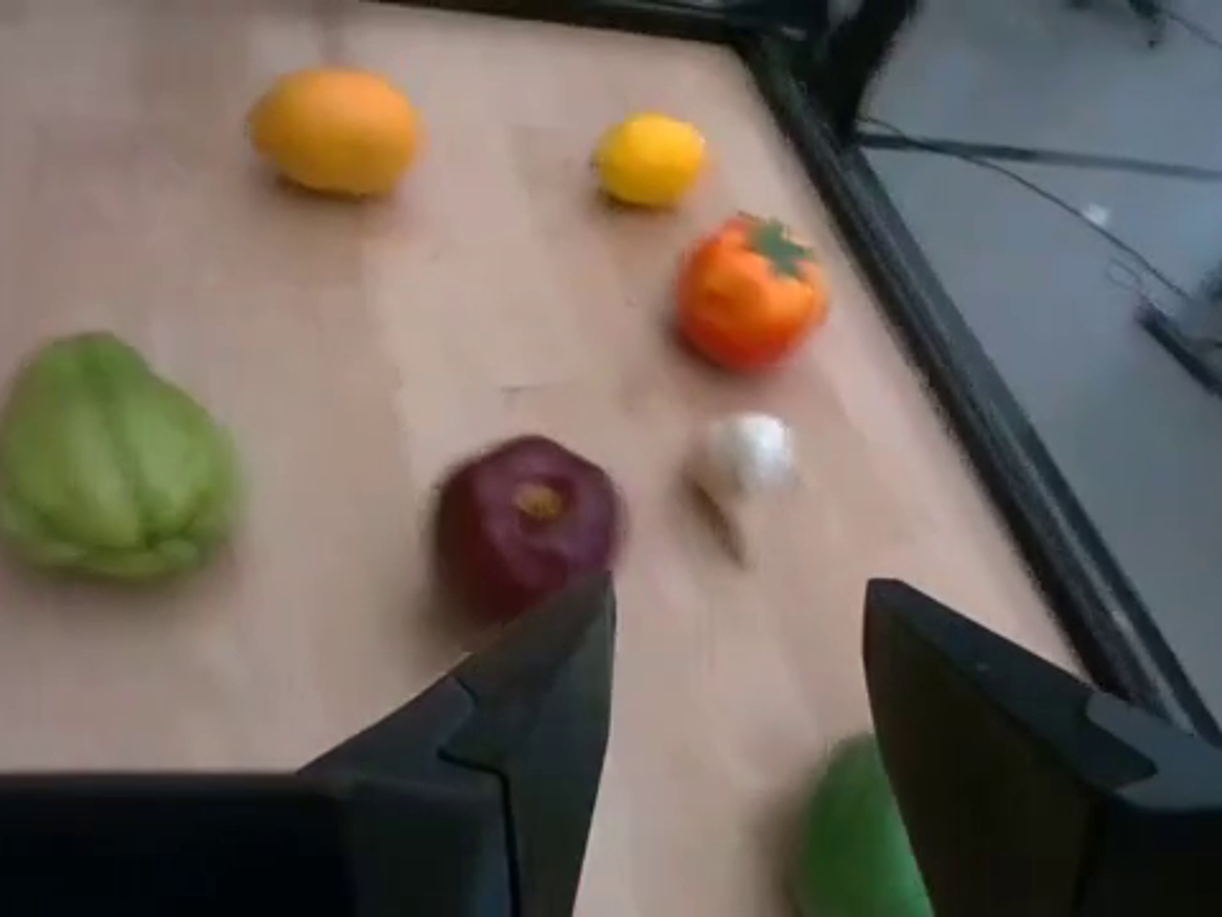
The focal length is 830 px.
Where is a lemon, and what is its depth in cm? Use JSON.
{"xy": [650, 151], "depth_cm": 46.6}
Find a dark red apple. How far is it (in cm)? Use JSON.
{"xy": [530, 513], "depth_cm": 27.4}
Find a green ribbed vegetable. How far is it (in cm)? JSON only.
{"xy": [113, 487], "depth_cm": 25.9}
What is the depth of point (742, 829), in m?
0.317
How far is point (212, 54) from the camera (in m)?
0.456
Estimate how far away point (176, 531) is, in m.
0.270
